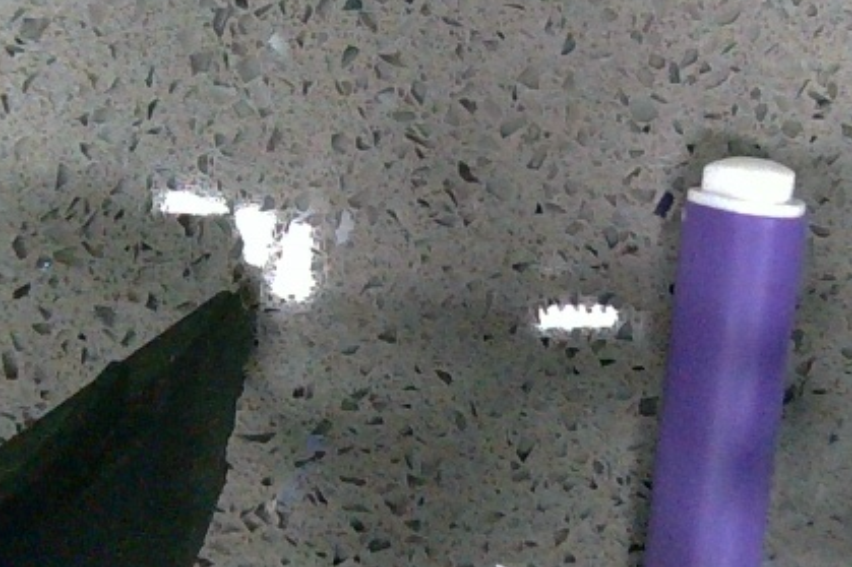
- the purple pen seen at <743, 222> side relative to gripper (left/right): right
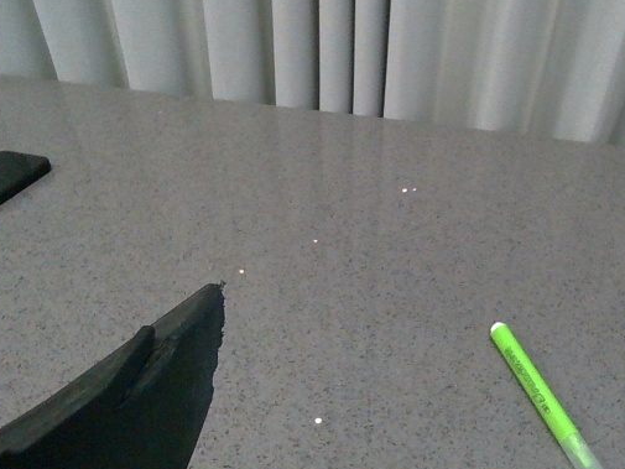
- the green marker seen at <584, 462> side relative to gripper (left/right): right
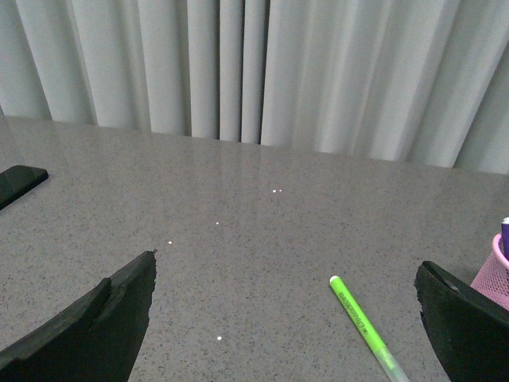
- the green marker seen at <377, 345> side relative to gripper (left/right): right
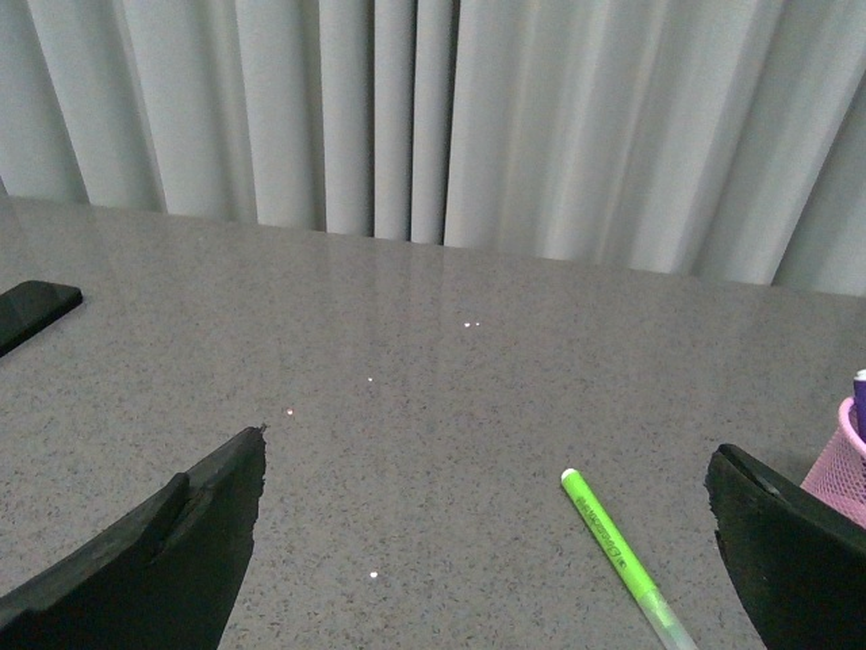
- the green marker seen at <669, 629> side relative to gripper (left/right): right
